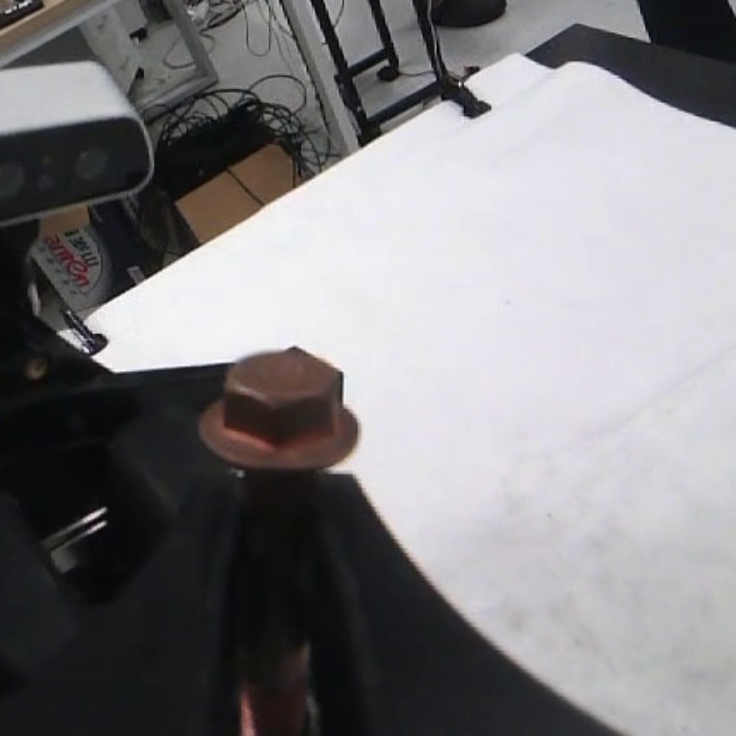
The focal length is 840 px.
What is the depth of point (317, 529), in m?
0.11
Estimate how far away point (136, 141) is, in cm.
18.4
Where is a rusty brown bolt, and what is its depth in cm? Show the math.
Pixel: (281, 418)
Endpoints: (209, 409), (344, 409)
Size in the image = 344 - 209 = 135 px
True size ≈ 1.7 cm
Distance from the camera = focal length · true size / size in the image = 840 · 1.7 / 135 = 10.6 cm
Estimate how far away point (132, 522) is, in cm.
17.4
